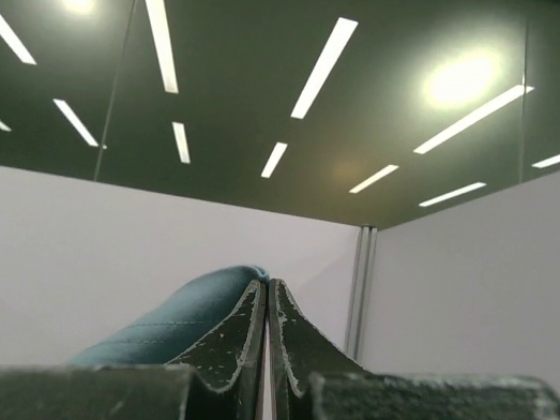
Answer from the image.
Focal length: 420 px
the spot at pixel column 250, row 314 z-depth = 10.6 cm
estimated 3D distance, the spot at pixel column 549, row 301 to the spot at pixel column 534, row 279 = 3.9 cm
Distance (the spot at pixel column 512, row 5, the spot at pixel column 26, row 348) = 149.4 cm
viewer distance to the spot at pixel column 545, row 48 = 121.3 cm
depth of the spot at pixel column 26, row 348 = 80.1 cm
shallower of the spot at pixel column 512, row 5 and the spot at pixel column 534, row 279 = the spot at pixel column 534, row 279
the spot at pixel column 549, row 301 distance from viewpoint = 54.0 cm
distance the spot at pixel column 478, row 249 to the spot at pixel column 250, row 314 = 67.2 cm
